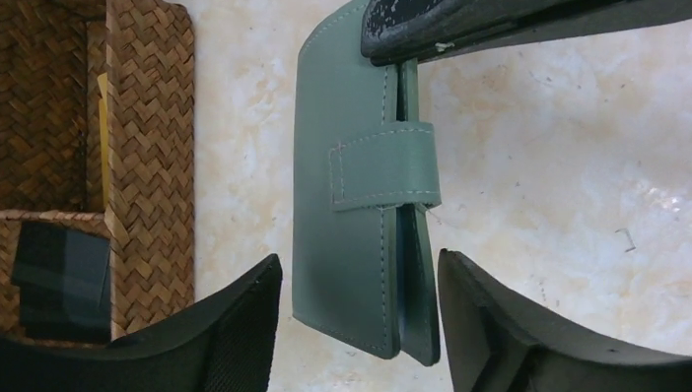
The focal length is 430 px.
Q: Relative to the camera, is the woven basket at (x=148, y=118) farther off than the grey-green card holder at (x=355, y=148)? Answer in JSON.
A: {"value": true}
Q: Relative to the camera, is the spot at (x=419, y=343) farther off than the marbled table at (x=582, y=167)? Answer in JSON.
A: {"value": false}
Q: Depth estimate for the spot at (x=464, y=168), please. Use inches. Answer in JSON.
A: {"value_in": 10.8}
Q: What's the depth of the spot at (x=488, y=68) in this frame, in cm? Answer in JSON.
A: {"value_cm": 27.2}
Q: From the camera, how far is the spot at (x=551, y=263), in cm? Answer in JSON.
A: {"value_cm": 26.1}
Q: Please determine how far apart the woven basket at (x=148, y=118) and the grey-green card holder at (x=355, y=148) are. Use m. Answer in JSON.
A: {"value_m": 0.198}
